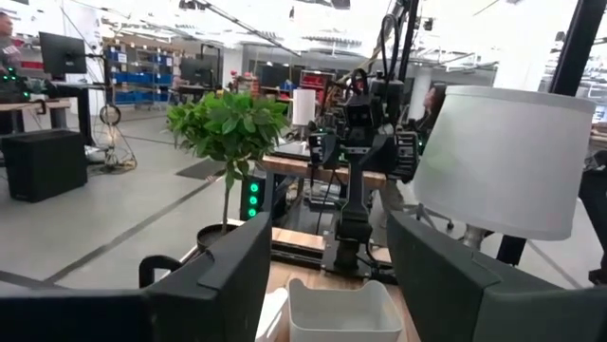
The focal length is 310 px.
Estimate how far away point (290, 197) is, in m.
3.147
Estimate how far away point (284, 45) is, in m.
5.315
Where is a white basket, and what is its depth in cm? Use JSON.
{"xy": [336, 314], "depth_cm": 63.3}
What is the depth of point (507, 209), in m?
0.449
